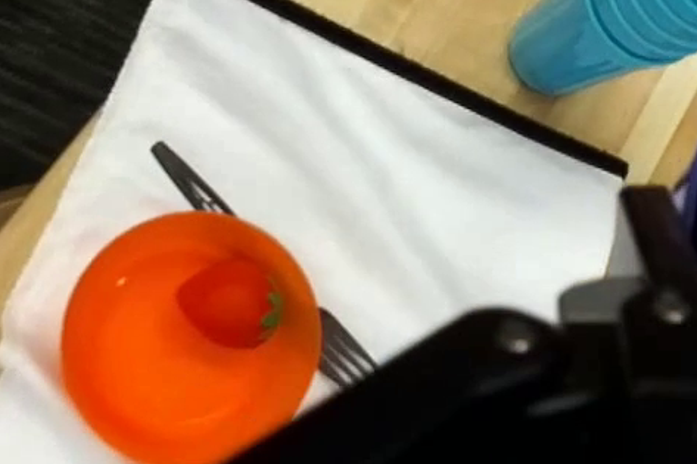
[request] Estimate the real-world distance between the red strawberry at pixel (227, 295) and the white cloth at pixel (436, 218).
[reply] 13.6 cm.
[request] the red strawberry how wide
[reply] 4.0 cm.
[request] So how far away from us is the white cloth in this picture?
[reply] 61.3 cm.
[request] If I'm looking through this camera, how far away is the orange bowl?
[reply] 52.8 cm.
